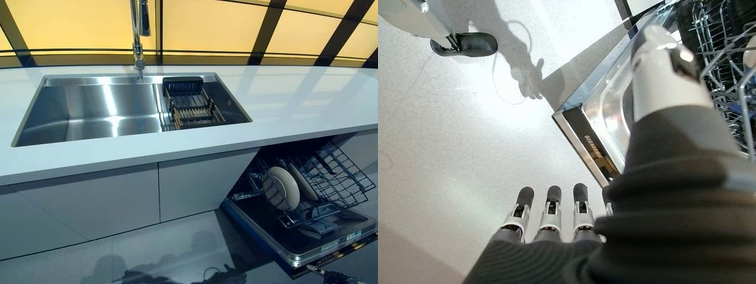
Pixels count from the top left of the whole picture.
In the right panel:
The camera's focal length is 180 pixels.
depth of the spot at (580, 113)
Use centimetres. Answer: 21.6
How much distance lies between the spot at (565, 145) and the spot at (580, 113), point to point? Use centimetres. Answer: 51.4
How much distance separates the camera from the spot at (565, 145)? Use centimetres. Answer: 72.8
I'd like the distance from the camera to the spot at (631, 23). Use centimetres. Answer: 57.2
